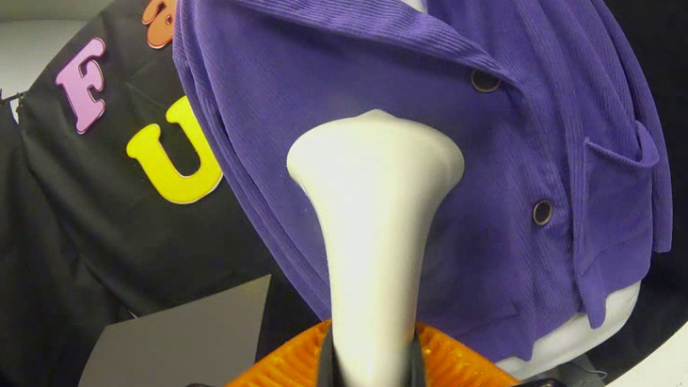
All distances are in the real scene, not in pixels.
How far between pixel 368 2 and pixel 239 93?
0.118 metres

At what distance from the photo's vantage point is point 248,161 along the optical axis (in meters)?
0.222

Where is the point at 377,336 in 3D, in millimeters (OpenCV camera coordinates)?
(12, 64, 108)

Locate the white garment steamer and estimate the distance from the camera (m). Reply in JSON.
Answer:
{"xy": [374, 235], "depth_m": 0.121}

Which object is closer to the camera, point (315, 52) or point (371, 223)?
point (371, 223)

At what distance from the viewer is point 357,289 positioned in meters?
0.117

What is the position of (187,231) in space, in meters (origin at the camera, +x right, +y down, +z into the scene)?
(-0.447, 0.122, 0.796)

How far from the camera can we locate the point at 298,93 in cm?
20.6

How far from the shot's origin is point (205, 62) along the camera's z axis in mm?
205

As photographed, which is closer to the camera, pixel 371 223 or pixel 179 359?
pixel 371 223

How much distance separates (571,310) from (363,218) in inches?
9.94

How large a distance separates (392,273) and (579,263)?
0.670ft

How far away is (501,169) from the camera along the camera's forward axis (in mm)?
199

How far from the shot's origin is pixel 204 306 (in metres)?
0.360

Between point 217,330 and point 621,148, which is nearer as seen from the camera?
point 621,148

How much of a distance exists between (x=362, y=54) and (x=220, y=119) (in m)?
0.122

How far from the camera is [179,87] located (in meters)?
0.702

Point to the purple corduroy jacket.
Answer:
(435, 122)

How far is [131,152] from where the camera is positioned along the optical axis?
73.4 cm
